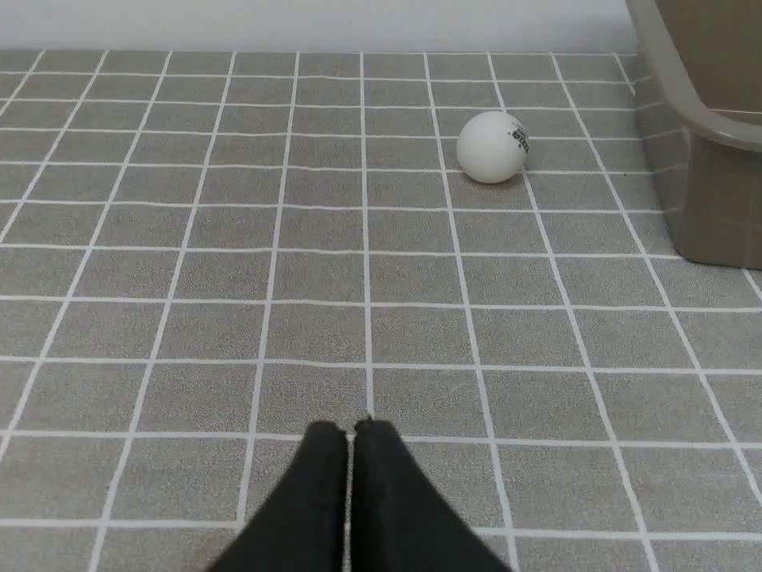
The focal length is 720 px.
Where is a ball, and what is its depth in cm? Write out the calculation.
Pixel: (492, 148)
Edges: (456, 147), (529, 147)
Span in pixels = 529 - 456 = 73 px
Physical span ≈ 4.1 cm
Distance = focal length · physical span / span in pixels = 720 · 4.1 / 73 = 40.4 cm
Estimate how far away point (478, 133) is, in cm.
41.3
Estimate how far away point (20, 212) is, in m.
0.387
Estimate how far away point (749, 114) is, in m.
0.472
